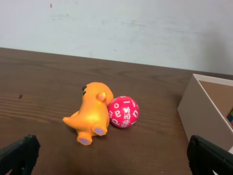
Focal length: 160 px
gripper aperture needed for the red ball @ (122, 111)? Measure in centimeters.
About 5.6 centimeters, judging by the image.
